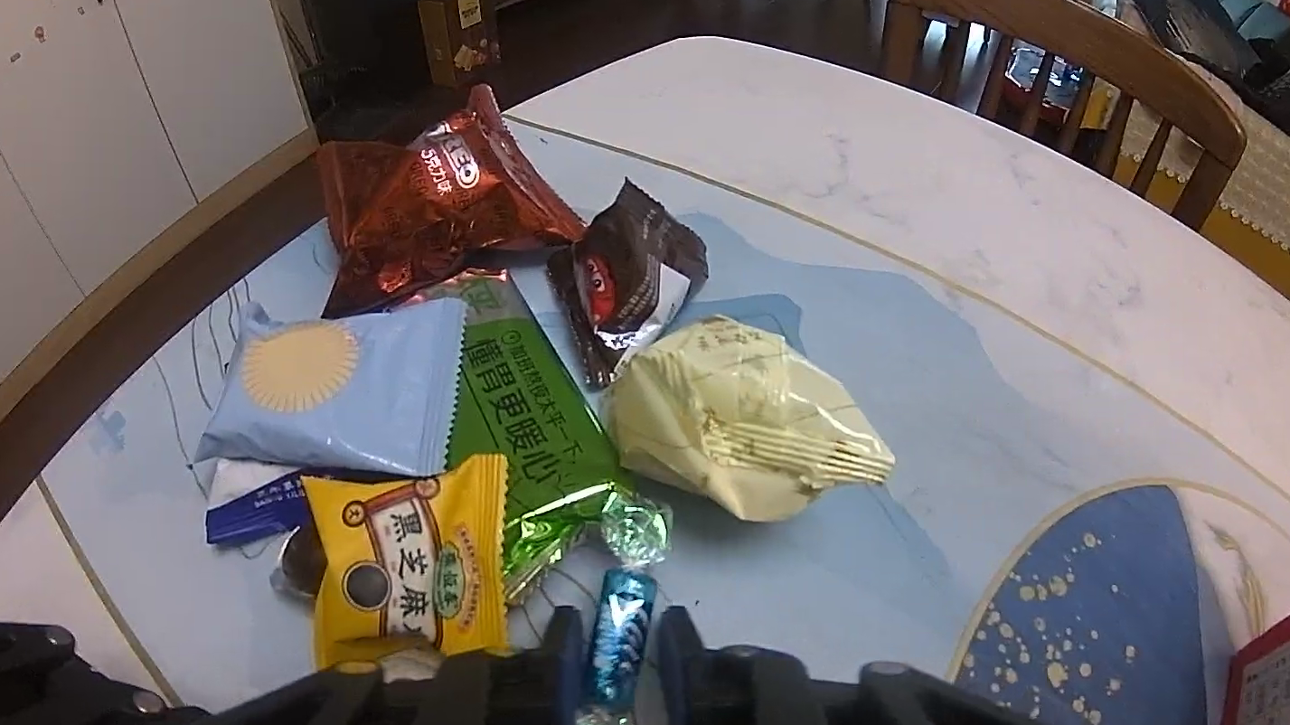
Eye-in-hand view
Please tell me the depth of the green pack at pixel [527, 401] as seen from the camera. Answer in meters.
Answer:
0.19
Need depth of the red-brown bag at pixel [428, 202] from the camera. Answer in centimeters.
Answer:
21
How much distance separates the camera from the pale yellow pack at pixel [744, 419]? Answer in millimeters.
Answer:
148
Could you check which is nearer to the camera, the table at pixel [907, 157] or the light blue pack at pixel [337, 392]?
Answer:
light blue pack
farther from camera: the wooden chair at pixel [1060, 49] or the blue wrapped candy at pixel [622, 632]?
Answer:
wooden chair
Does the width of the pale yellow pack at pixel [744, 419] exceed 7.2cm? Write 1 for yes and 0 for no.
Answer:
0
